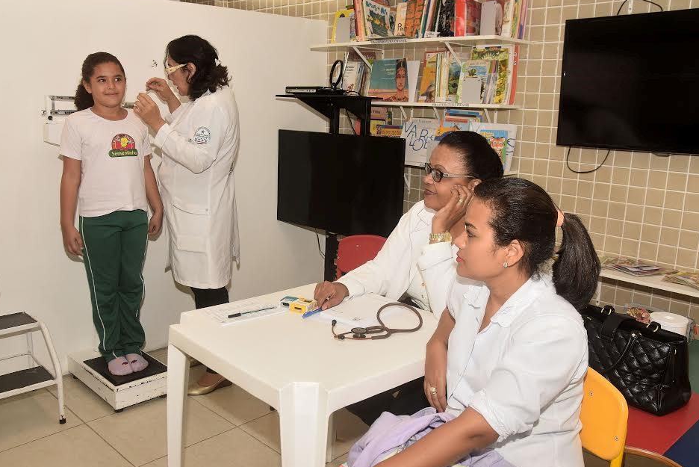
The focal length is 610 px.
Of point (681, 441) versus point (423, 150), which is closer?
point (681, 441)

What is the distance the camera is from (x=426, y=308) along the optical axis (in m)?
2.34

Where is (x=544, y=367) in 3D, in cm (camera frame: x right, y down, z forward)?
(40, 28, 128)

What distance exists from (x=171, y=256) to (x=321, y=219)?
100 cm

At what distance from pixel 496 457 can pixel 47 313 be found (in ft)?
8.32

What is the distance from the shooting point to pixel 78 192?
286 cm

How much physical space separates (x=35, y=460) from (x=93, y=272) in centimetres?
84

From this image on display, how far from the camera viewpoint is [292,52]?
3929 mm

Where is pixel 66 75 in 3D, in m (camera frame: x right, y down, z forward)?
(-1.39, -0.78, 2.98)

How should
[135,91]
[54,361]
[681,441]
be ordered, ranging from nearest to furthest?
[681,441] < [54,361] < [135,91]

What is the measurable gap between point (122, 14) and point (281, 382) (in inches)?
96.5

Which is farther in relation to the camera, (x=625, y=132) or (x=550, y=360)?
(x=625, y=132)

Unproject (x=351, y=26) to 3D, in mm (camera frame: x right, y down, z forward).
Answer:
(12, -1269, 3741)

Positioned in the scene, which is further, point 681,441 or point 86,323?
point 86,323

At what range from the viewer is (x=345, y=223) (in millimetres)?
3638

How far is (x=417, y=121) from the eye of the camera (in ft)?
11.9

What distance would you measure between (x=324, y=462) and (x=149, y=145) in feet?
6.92

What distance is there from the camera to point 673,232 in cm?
282

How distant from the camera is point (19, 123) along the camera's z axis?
9.46ft

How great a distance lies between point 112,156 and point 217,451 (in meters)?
1.41

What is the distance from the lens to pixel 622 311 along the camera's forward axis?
300 cm

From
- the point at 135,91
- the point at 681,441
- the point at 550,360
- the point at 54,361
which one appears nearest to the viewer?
the point at 550,360

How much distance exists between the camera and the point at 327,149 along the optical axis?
12.0ft
